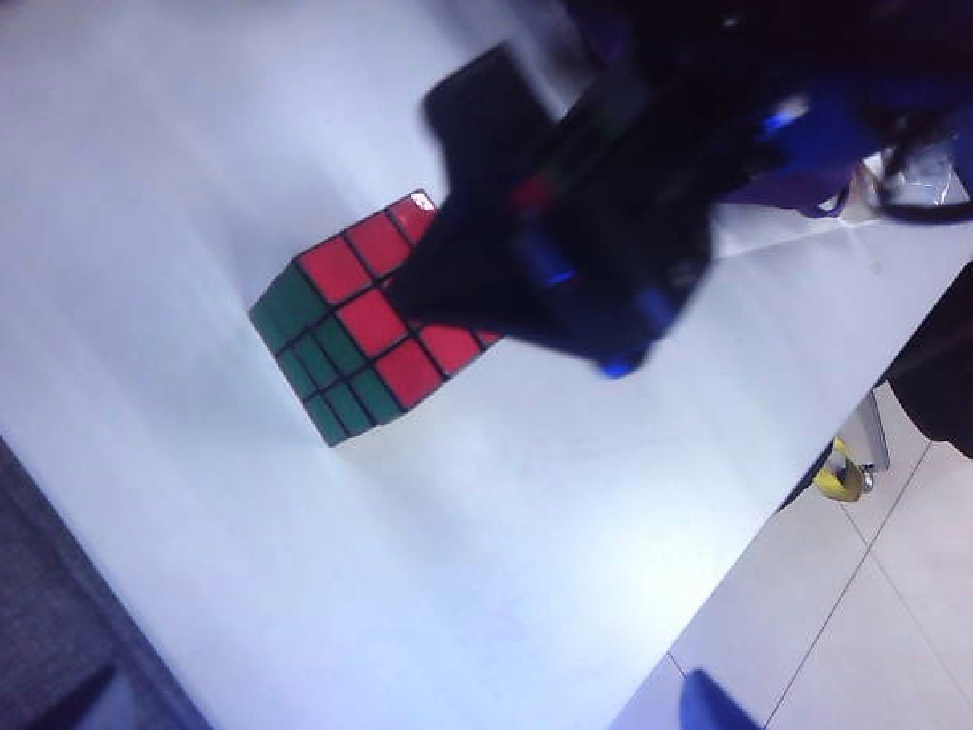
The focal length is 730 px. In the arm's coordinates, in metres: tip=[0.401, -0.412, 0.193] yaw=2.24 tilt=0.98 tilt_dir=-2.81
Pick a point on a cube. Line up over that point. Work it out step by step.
Cube: at (360, 365)
Spot straight below the gripper: (209, 678)
Gap right in the picture ≈ 0.022 m
Gap up in the picture ≈ 0.089 m
Picture right, in the arm's axes = (cos(yaw), sin(yaw)) = (cos(2.24), sin(2.24)) = (-0.620, 0.784)
Picture up, in the arm's axes = (-sin(yaw), cos(yaw)) = (-0.784, -0.620)
Move = gap right × picture right + gap up × picture up = 0.022 × (-0.620, 0.784) + 0.089 × (-0.784, -0.620) = (-0.083, -0.038) m
New position = tip + move = (0.401, -0.412) + (-0.083, -0.038) = (0.318, -0.450) m
Length of the move = √((-0.083)² + (-0.038)²) = 0.091 m
Lined up before the move (within 0.02 m)? 0.091 ≥ 0.02, so no
